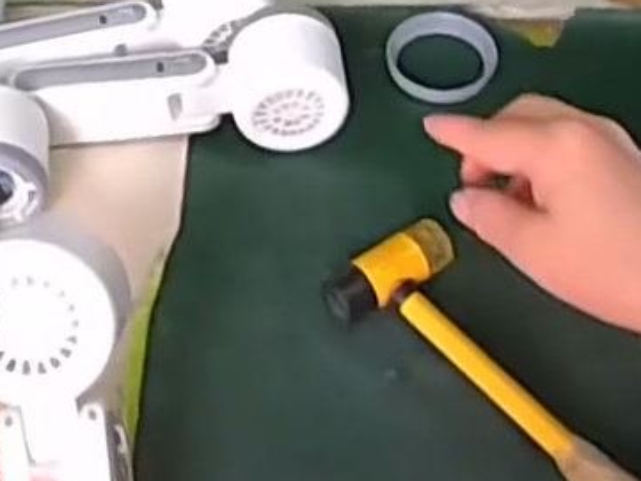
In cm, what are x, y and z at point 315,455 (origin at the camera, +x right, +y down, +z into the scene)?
(-0.2, 9.2, 47.5)

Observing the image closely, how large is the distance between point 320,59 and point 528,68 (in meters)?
0.142

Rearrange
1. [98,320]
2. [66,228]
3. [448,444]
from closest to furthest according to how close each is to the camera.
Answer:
[98,320], [448,444], [66,228]

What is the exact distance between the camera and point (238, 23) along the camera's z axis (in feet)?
1.887

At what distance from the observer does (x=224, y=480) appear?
47.0 centimetres

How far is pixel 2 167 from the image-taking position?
51.3cm

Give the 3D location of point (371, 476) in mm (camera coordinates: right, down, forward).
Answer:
(22, 99, 470)

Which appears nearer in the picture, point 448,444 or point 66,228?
point 448,444

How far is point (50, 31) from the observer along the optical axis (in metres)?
0.580

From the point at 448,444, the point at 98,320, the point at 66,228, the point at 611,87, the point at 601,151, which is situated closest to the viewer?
the point at 98,320

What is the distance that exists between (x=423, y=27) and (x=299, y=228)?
0.477 feet

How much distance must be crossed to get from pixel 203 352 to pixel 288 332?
41mm

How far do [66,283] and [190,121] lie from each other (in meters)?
0.223

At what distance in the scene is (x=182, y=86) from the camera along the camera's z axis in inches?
22.19

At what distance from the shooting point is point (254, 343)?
0.515 meters

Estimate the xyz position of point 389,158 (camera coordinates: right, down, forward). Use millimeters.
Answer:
(36, -42, 579)

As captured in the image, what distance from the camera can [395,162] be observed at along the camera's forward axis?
1.895ft

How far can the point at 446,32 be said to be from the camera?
0.622m

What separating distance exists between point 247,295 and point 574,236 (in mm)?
178

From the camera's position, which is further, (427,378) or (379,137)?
(379,137)

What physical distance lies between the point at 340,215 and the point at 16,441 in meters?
0.226

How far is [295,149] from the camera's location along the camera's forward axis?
0.573 m
